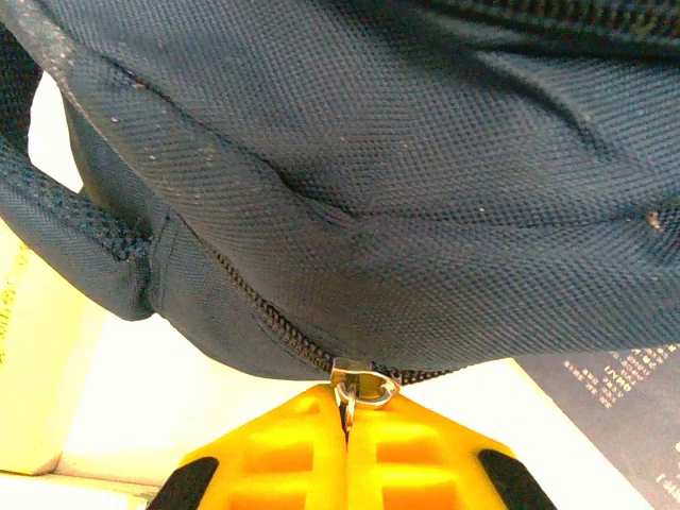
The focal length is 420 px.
[request] farther from camera: the spot at pixel 623,217 or the spot at pixel 549,440?
[reply] I think the spot at pixel 549,440.
[request] Work out whether the spot at pixel 422,396 or the backpack at pixel 404,181 is the more distant one.
[reply] That's the spot at pixel 422,396.
[request] For this image, is the spot at pixel 344,197 less than 0.03 m away from the camera?
[reply] No
[request] Which lies at a shorter distance from the camera: the spot at pixel 46,230 or the spot at pixel 346,312?
[reply] The spot at pixel 346,312, it seems.
[request] What's the distance to the spot at pixel 64,480 from the camera position?
[reply] It's roughly 0.187 m from the lens.
[request] How far do you reckon the backpack at pixel 404,181 is from the spot at pixel 46,230?
[reply] My estimate is 0.098 m.
